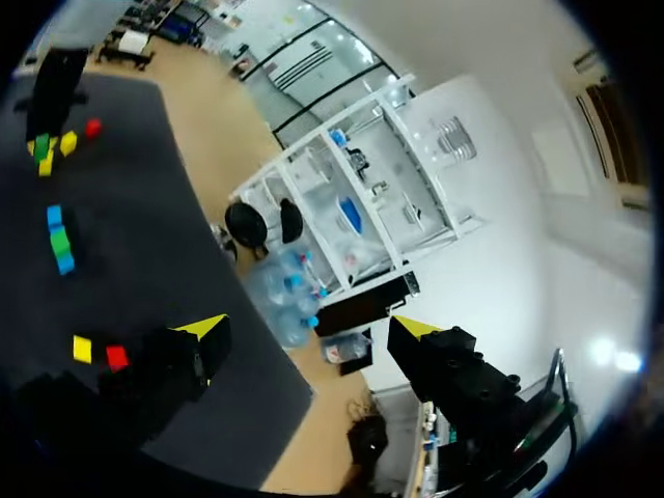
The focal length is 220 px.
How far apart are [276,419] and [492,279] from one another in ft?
6.793

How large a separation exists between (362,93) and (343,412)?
4.100 meters

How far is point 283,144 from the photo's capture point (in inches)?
135.50

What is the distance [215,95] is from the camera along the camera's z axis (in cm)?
230.1

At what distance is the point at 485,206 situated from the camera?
1472 millimetres

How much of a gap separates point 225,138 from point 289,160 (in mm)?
1135

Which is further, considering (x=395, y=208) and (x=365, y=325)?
(x=365, y=325)

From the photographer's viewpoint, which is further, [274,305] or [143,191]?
[274,305]

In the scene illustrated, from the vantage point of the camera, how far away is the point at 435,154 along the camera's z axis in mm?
1235

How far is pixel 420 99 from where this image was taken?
1488mm

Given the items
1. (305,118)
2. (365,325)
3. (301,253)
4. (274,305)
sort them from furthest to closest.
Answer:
1. (305,118)
2. (365,325)
3. (301,253)
4. (274,305)

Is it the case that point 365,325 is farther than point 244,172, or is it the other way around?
point 244,172

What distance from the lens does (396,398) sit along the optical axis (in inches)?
82.41

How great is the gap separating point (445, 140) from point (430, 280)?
47.30 inches

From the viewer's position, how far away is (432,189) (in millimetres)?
1484

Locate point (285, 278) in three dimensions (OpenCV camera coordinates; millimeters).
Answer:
(-176, 220, 1258)

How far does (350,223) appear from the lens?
1.455 metres

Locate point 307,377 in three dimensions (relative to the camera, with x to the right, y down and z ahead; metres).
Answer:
(-0.069, 1.114, 1.541)

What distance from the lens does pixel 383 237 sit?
1408mm

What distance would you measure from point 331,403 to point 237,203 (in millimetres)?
1820

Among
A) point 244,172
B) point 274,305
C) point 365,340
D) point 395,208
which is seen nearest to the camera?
point 274,305

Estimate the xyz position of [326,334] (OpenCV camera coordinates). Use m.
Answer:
(0.096, 0.877, 1.918)

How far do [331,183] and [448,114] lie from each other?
1.271m
